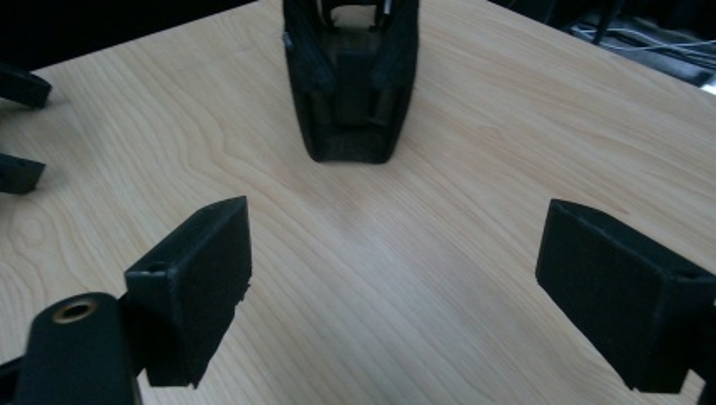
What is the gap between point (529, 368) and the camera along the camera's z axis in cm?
17.1

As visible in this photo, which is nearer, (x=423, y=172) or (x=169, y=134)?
(x=423, y=172)

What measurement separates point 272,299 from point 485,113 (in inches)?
8.46

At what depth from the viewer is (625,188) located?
0.245 m

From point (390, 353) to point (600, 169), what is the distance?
0.651 ft

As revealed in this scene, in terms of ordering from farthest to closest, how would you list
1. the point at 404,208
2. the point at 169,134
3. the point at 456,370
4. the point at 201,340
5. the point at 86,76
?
the point at 86,76, the point at 169,134, the point at 404,208, the point at 456,370, the point at 201,340

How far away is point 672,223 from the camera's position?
0.745ft

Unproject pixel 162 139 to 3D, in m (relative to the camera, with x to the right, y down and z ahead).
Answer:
(-0.142, -0.046, 0.267)

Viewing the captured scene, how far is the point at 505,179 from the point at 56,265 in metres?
0.274

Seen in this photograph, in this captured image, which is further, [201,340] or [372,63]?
[372,63]

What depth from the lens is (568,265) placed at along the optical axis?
0.085 meters

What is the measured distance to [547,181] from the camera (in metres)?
0.248

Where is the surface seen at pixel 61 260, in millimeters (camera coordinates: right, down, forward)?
(-164, 33, 202)

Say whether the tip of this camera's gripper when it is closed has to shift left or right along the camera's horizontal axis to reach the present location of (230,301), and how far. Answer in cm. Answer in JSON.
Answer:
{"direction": "left", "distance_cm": 3.8}

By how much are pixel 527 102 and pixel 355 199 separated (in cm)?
17.9

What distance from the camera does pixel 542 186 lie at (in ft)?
0.802

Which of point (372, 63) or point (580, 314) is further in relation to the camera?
point (372, 63)

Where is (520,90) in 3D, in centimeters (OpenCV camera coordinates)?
(14.0, -9.6, 31.4)

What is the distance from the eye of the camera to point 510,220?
0.741 ft

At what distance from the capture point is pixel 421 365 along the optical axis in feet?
0.562

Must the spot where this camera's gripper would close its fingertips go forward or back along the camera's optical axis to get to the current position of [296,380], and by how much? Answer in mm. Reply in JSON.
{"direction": "forward", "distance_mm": 54}

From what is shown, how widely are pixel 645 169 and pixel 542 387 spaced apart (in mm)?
184

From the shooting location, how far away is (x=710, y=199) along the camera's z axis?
240 millimetres

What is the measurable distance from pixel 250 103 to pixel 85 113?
128 mm

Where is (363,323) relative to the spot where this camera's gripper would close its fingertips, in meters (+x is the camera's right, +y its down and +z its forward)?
(-0.006, 0.054, 0.071)

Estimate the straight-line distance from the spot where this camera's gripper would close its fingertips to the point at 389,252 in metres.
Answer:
0.100

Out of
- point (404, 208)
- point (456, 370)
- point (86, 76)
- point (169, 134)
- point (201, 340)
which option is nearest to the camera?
point (201, 340)
